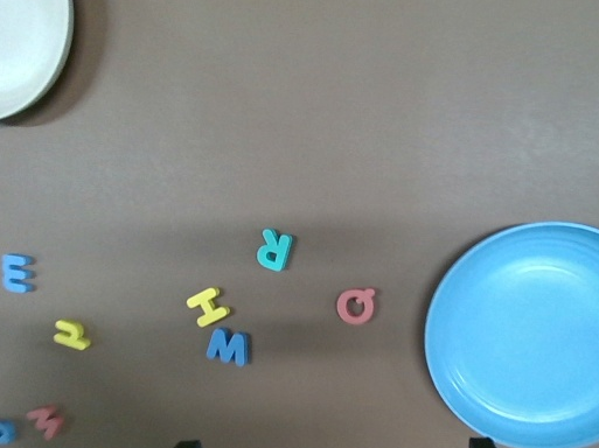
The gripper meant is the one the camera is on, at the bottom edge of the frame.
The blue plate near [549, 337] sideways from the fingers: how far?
17.0 centimeters to the right
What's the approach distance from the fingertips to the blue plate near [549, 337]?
approximately 22.2 centimeters
